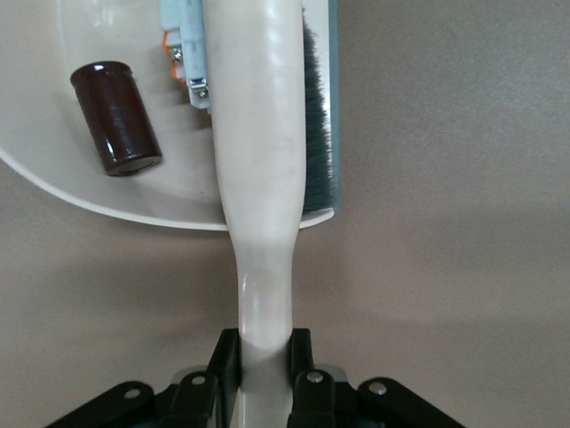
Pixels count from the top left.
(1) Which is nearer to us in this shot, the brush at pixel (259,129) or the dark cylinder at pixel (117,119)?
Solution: Closer: the brush
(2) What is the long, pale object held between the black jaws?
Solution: A smooth, pale handle
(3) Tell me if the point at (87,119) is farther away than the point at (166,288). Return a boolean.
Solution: false
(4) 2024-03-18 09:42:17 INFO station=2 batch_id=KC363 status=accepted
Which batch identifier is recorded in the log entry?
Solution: The recorded batch identifier is KC363.
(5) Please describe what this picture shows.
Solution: A black gripper holds a pale handle in front of a white, rounded container with a dark brown cylinder, a light blue part and dark bristles, above a plain greyish-brown surface.
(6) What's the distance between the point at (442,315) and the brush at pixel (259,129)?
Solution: About 0.135m, straight-line.
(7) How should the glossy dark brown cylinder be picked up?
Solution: Grip it gently around its sides
